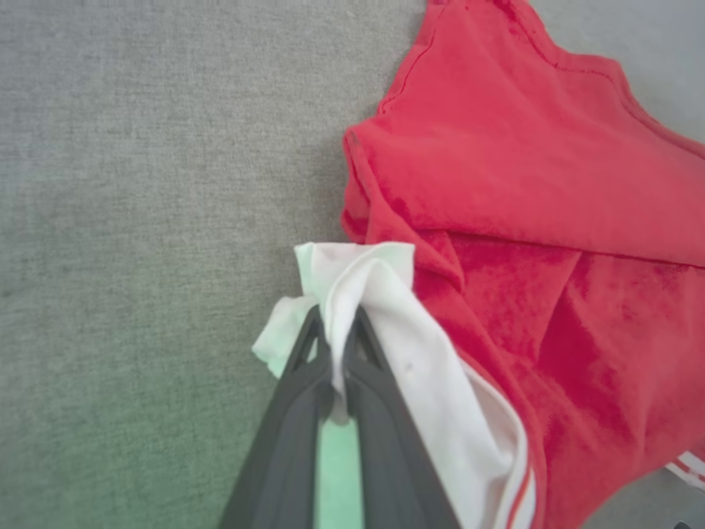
What's the z-distance of pixel (427,211) from the camera, in cm? Digits only.
12.6
What's the z-distance of pixel (272,124) from the camera, in cm? Digits only.
14.5
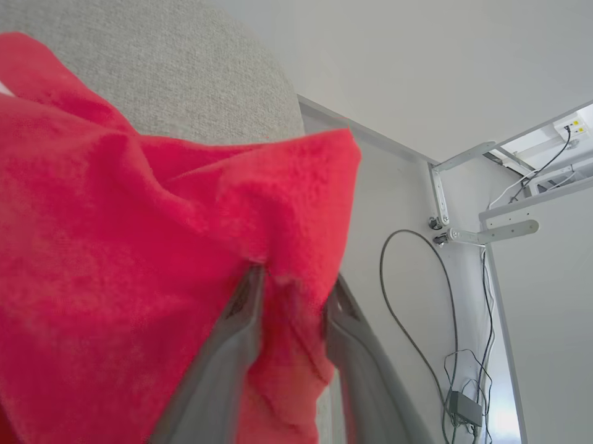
What's the z-distance of pixel (199,80) from the camera, in cm? Digits only.
23.2
What's the z-distance of pixel (200,43) from the camera, in cm? Digits only.
24.8
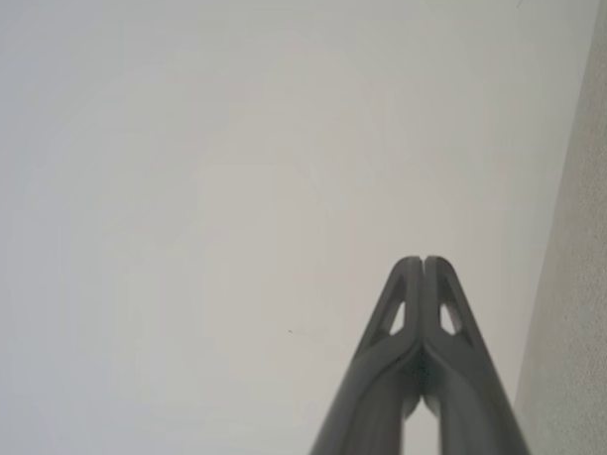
What's the z-distance of pixel (237,162) from the camera, in cm? Digits only.
63.7
What's the z-distance of pixel (396,77) from the camera, in cm? Digits only.
55.4
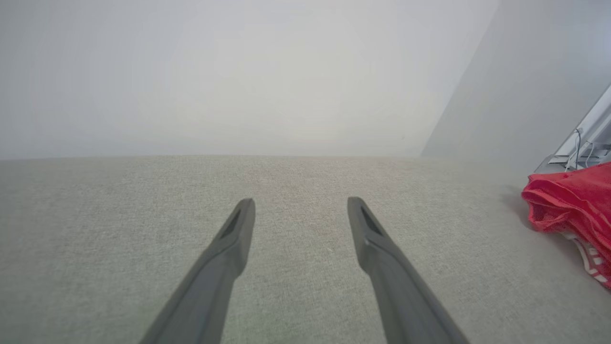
What's the z-distance of pixel (375,202) from the camera, in cm? Digits only.
26.3
What's the z-distance of pixel (244,309) from the camera, in cm? Digits only.
15.7
